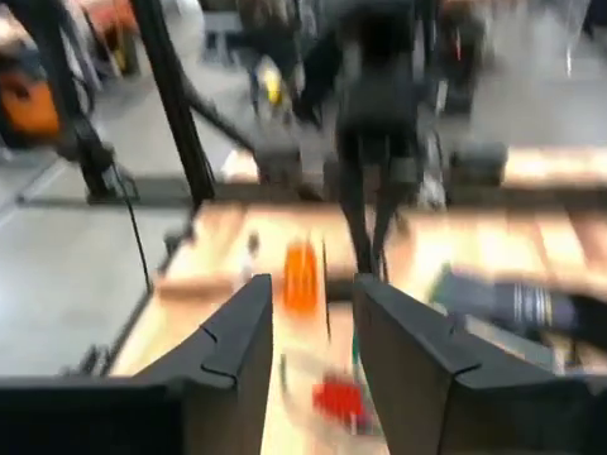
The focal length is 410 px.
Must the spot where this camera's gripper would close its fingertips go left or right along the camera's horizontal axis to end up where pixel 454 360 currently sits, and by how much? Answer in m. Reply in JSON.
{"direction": "right", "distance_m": 0.021}

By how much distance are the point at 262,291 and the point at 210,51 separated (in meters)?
2.701

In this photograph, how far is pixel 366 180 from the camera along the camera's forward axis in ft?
1.045

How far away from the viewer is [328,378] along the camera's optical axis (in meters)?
0.488

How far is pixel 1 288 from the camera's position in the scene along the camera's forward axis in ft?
5.812

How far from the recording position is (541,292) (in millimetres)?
553

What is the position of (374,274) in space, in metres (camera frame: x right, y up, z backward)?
(0.050, -0.034, -0.296)

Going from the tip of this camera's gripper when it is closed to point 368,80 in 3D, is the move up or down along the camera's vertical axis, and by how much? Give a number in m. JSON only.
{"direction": "up", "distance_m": 0.120}

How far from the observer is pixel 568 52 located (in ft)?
10.374

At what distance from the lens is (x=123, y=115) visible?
312.4 centimetres

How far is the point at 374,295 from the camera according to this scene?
0.090 metres

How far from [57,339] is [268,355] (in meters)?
1.768

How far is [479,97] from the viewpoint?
2759 mm

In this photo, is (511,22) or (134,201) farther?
(511,22)

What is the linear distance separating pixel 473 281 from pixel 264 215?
0.373 meters

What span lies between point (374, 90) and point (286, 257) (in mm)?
366

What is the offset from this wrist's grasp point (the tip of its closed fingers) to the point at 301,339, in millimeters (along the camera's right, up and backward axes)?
(-5, -132, -440)

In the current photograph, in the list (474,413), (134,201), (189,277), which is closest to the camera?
(474,413)

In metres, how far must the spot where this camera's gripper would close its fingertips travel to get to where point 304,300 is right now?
0.477

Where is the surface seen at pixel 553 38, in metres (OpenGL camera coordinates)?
(2.006, 1.527, -3.429)

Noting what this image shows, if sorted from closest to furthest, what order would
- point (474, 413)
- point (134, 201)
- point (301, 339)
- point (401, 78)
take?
point (474, 413)
point (401, 78)
point (301, 339)
point (134, 201)

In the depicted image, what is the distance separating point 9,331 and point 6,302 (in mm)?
193

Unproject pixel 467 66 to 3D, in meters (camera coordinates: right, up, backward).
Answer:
(0.988, 0.980, -2.548)

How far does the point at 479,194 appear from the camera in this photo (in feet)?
2.419

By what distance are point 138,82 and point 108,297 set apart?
266.9 centimetres

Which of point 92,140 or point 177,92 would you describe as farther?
point 92,140

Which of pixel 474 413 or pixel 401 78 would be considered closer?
pixel 474 413
